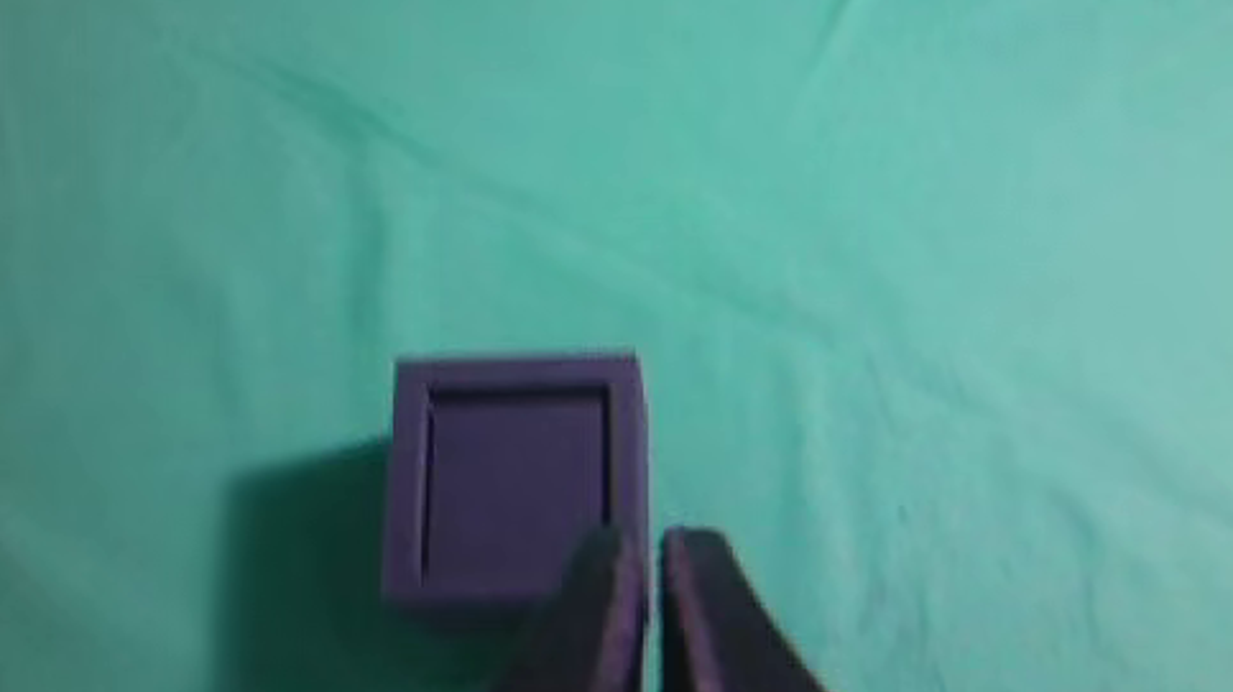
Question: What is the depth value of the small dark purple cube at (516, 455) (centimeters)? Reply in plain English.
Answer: Relative to the camera, the small dark purple cube at (516, 455) sits at a depth of 40.8 centimeters.

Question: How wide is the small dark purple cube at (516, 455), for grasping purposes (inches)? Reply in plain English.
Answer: The width of the small dark purple cube at (516, 455) is 3.3 inches.

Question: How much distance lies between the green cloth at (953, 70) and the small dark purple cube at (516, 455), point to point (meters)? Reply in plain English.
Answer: The distance of the green cloth at (953, 70) from the small dark purple cube at (516, 455) is about 0.270 meters.

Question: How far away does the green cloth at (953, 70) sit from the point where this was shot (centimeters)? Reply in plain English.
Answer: Measured from the camera, the green cloth at (953, 70) is 55.0 centimeters away.

